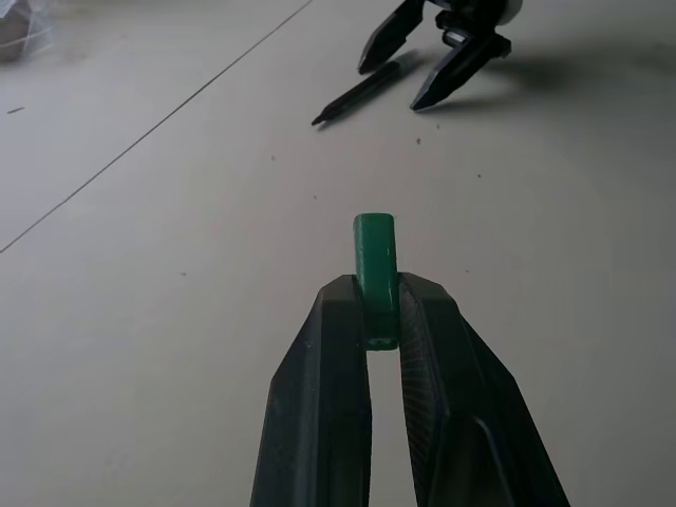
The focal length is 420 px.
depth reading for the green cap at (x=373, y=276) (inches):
4
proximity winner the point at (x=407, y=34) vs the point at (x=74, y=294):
point at (x=74, y=294)
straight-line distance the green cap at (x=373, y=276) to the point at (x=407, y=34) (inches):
11
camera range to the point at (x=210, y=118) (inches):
11
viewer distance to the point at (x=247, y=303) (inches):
8
